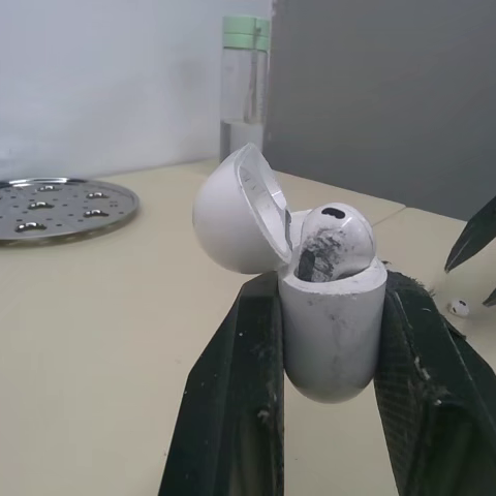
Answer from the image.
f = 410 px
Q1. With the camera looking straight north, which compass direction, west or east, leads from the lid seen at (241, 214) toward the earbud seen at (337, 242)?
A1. east

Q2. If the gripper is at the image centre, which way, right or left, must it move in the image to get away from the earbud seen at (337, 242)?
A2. left

